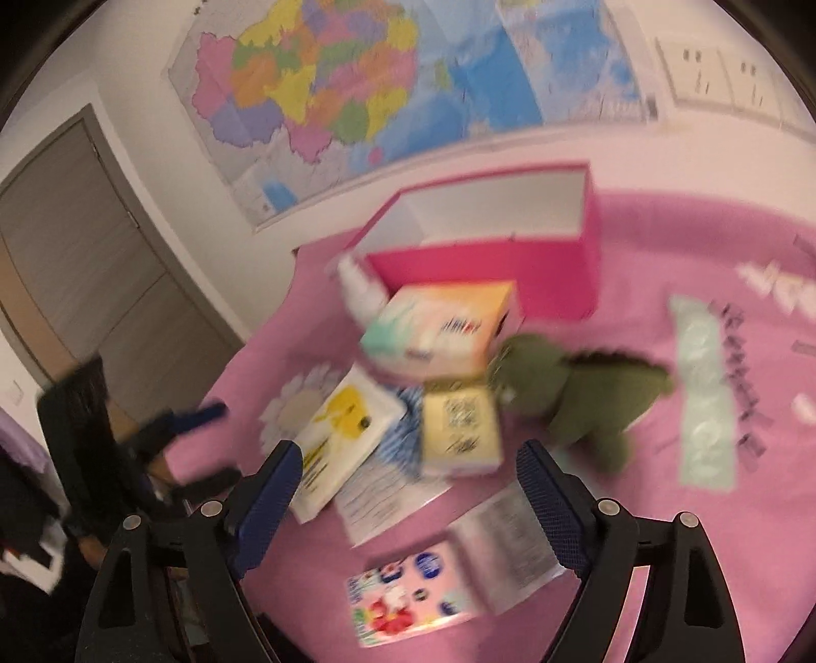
position of the green plush dinosaur wrt camera, x forward, y left, z up, units cm?
(17.0, -10.0, -2.1)
